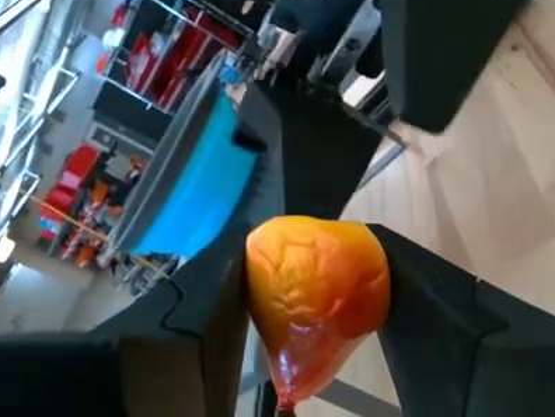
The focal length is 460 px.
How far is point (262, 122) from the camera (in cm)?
17.6
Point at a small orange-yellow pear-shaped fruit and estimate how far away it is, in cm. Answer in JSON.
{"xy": [316, 260], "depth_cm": 8.5}
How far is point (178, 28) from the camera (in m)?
4.604
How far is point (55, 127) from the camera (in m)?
5.205
